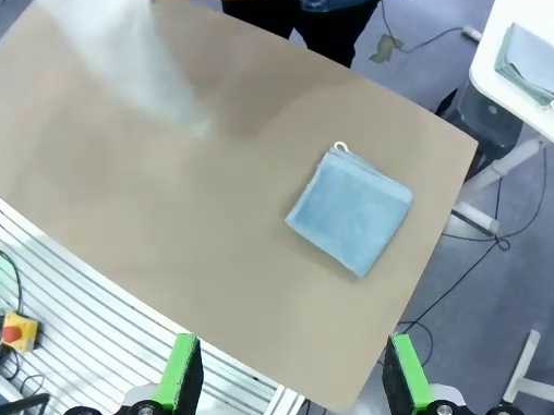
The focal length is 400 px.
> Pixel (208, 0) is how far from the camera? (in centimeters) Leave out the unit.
190.4
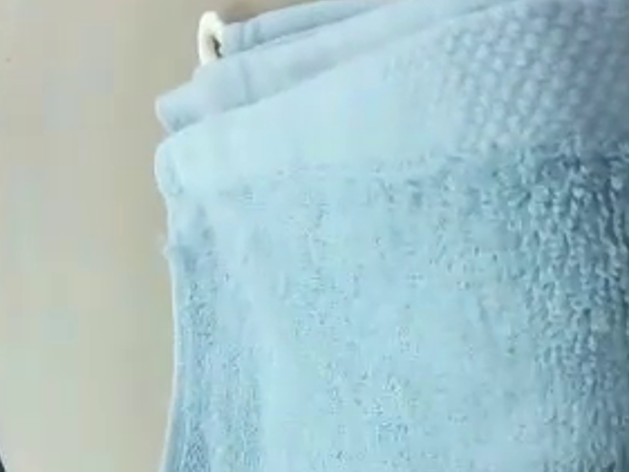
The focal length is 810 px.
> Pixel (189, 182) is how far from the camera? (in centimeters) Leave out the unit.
23.5
